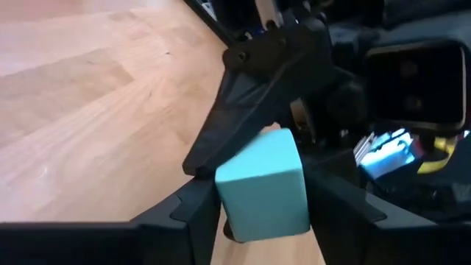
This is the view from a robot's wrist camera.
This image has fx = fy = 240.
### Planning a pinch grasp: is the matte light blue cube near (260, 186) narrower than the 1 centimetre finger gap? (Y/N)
N.

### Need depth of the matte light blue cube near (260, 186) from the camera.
8.5 centimetres.

